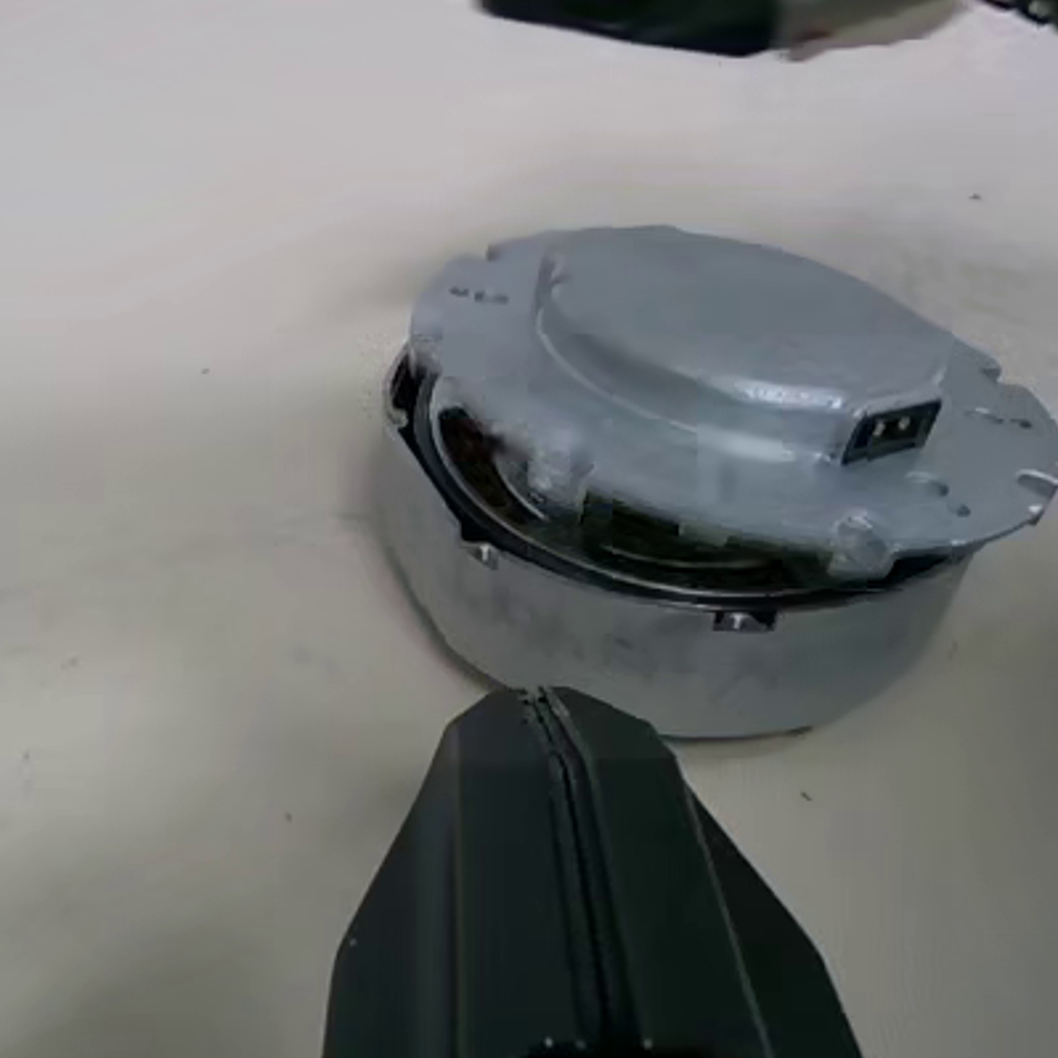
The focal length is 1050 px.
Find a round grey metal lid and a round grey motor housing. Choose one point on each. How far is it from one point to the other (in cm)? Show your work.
Round grey metal lid: at (735, 391), depth ≈ 12.5 cm
Round grey motor housing: at (693, 478), depth ≈ 12.4 cm
Offset in the image plane ≈ 1.2 cm
Depth offset = 12.5 − 12.4 = 0.1 cm
Distance = √(offset in the image plane² + depth offset²) = √(1.2² + 0.1²) = 1.2 cm
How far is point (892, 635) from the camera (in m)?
0.132
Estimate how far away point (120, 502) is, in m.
0.163
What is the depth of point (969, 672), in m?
0.148
